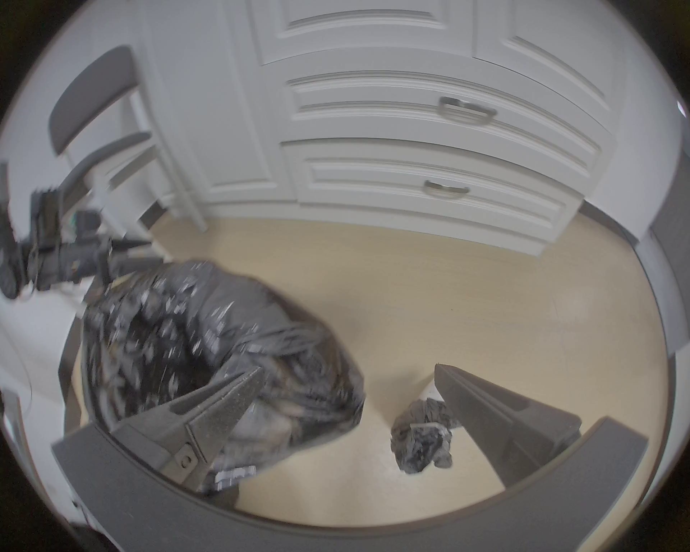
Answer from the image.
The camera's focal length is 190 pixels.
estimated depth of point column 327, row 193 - 0.480 meters
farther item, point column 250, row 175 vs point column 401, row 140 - Point column 250, row 175
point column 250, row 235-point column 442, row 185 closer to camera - Point column 442, row 185
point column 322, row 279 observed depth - 0.459 meters
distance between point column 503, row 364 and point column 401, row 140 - 0.516 meters
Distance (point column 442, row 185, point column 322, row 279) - 0.364 meters
